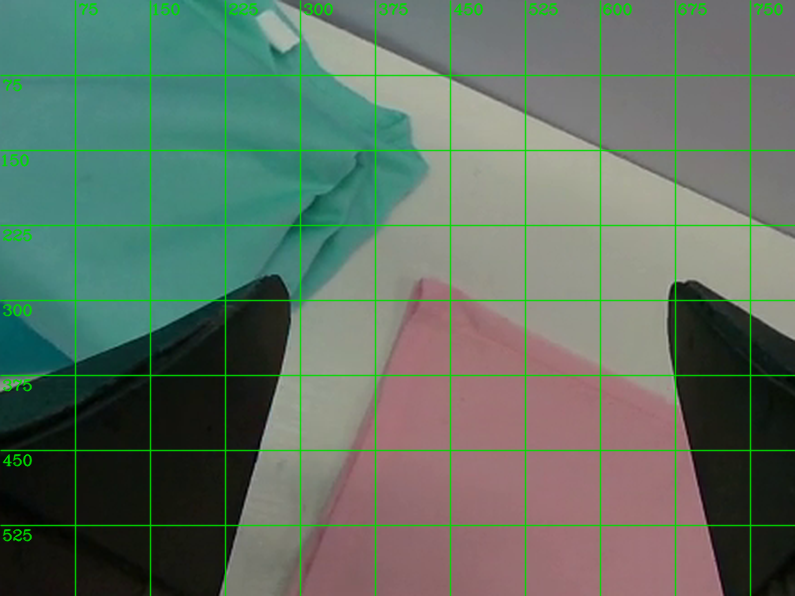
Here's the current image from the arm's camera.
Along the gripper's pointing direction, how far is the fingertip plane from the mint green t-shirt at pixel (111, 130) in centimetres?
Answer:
13.5
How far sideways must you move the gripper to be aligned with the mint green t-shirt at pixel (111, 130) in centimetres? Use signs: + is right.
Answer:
-16.6
